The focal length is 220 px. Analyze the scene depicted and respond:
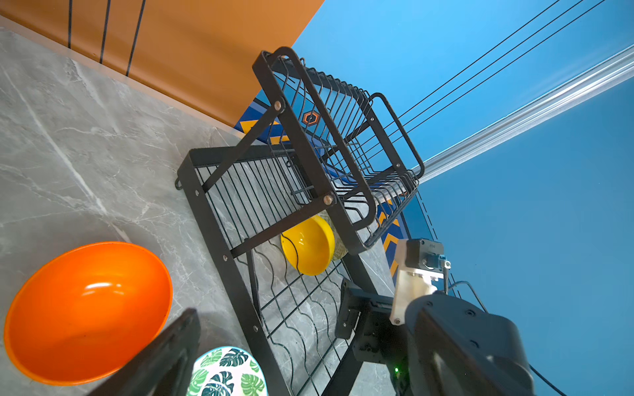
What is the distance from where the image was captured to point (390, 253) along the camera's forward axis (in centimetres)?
80.7

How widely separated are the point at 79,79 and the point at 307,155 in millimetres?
371

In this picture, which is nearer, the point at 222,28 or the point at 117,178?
the point at 117,178

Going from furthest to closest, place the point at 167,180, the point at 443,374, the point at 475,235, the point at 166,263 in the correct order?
the point at 475,235
the point at 167,180
the point at 166,263
the point at 443,374

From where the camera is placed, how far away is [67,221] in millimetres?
254

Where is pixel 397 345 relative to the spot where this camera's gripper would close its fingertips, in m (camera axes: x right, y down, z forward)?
(0.093, 0.099, 0.140)

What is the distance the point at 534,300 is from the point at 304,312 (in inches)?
21.83

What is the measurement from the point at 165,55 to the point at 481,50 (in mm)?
605

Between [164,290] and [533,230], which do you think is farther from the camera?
[533,230]

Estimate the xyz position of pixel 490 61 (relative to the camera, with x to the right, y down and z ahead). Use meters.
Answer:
(0.388, -0.268, 0.476)

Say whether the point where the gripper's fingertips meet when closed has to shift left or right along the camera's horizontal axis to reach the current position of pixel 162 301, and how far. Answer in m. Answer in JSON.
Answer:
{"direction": "left", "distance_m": 0.165}

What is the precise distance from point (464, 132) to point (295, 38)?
1.841ft

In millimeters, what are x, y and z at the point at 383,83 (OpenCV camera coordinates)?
(161, -229, 487)

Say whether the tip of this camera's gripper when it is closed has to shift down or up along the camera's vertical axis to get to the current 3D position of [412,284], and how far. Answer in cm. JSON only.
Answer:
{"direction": "down", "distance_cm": 4.3}

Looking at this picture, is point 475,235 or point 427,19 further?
point 475,235

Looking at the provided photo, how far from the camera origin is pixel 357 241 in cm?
19.5

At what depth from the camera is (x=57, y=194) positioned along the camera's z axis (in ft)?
0.842

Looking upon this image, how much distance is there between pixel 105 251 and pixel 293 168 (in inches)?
15.15

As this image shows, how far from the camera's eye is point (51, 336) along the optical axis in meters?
0.203

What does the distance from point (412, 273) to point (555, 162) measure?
0.608m

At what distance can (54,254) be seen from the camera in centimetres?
23.8

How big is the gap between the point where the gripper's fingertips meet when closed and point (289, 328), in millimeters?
330

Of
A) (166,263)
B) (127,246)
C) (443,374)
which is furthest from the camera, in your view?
(166,263)

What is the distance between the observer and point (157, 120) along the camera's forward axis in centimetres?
37.7

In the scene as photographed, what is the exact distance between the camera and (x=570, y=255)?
50.2cm

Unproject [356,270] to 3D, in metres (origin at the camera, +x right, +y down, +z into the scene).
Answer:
(0.107, 0.166, 0.517)

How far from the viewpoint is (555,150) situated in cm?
55.7
